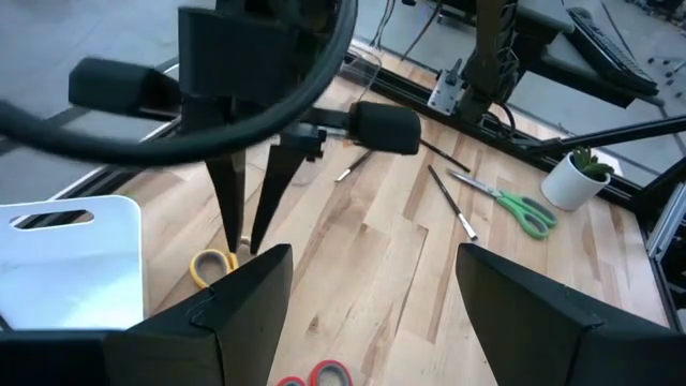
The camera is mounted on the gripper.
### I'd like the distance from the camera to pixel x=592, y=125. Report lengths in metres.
around 2.59 m

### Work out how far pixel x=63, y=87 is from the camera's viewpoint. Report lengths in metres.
around 1.68 m

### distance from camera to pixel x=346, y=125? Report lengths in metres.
around 0.21 m

